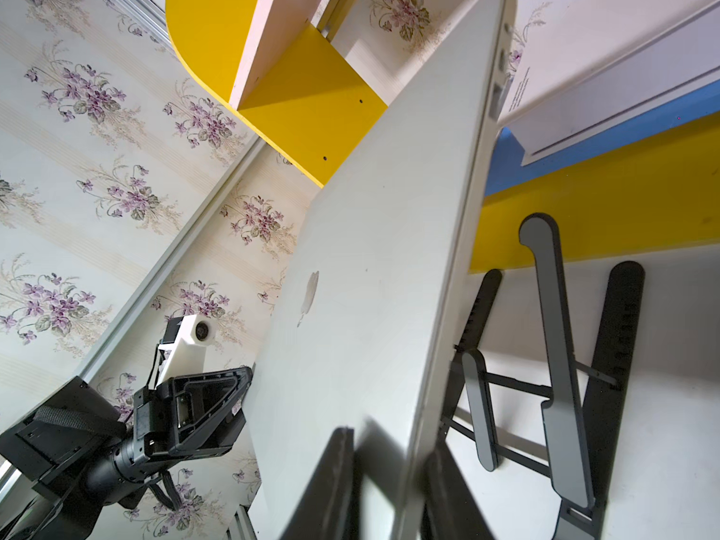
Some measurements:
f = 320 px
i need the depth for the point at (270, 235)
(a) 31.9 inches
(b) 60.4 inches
(a)
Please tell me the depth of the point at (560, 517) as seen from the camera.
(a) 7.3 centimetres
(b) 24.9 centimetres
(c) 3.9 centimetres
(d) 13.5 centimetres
(b)
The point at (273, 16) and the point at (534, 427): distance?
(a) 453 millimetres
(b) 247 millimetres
(a)
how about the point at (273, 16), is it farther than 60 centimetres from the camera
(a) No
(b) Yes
(a)
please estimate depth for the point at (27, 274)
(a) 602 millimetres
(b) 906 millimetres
(a)
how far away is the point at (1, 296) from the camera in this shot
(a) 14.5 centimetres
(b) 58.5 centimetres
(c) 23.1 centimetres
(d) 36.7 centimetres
(b)
